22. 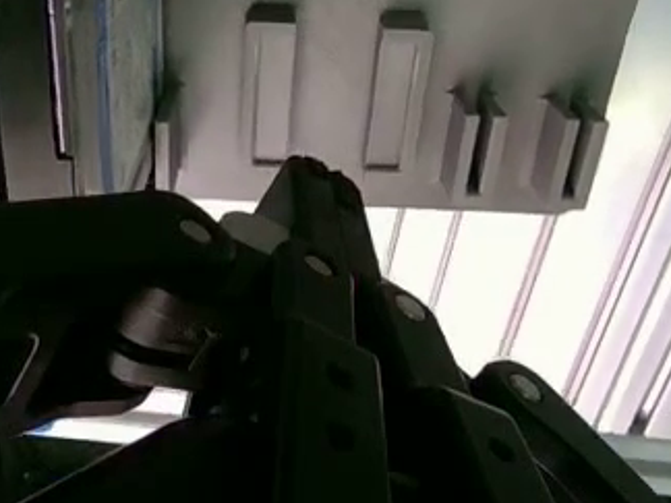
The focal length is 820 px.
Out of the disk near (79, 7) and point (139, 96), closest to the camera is the disk near (79, 7).
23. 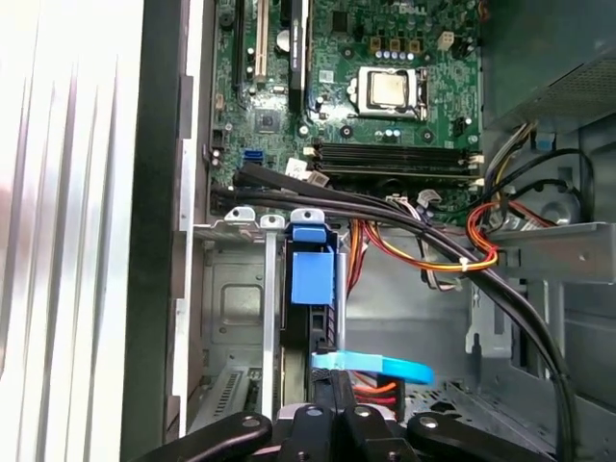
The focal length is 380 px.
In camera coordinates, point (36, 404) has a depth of 12.9in.
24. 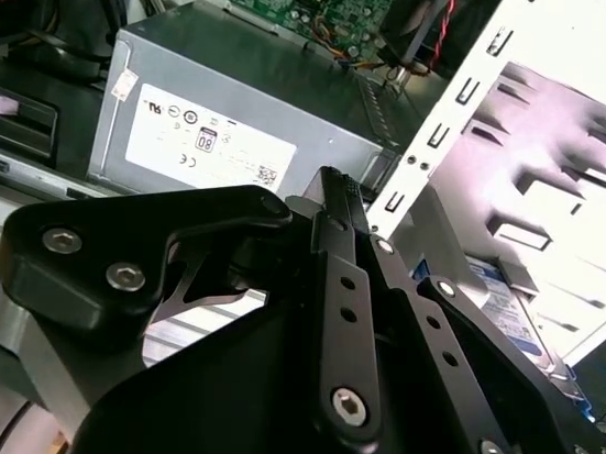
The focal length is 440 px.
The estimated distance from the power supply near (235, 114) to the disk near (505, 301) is 11.7in.
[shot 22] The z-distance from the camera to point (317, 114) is 12.2in.
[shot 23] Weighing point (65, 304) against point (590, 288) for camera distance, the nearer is point (590, 288).
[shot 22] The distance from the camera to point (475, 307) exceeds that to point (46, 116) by 8.6in.
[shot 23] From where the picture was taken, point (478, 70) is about 14.1in away.
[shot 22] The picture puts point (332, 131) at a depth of 12.3in.
